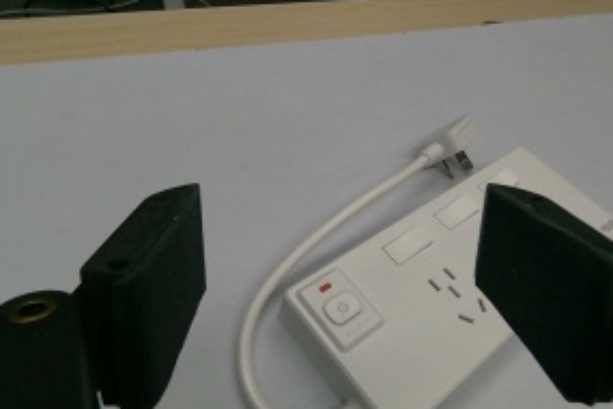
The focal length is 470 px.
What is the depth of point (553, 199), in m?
0.300
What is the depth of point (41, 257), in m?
0.254
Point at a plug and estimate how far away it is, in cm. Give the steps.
Pixel: (454, 134)
Edges: (432, 165), (475, 137)
Size in the image = √((475 − 432)² + (165 − 137)²) = 51 px
Real size ≈ 3.5 cm
Distance from the camera = focal length × real size ÷ size in the image = 470 × 3.5 ÷ 51 = 32.3 cm
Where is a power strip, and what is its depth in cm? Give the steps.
Pixel: (390, 315)
Edges: (397, 224), (505, 341)
Size in the image = √((505 − 397)² + (341 − 224)²) = 159 px
Real size ≈ 8.3 cm
Distance from the camera = focal length × real size ÷ size in the image = 470 × 8.3 ÷ 159 = 24.5 cm
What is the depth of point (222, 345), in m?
0.238
